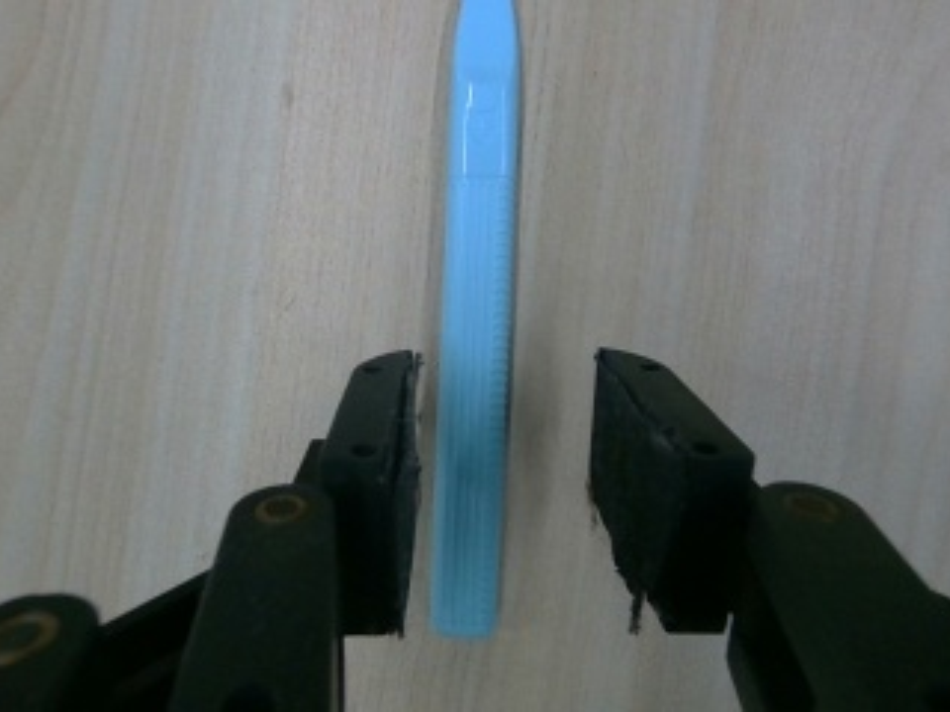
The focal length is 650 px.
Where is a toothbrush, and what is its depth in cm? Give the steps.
Pixel: (473, 390)
Endpoints: (444, 317), (512, 320)
Apparent size = √((512 - 444)² + (320 - 317)²) = 68 px
Physical size ≈ 1.3 cm
Depth = focal length · physical size / apparent size = 650 · 1.3 / 68 = 12.4 cm
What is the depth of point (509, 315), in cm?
12.1
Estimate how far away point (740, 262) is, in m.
0.12
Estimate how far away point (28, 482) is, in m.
0.13
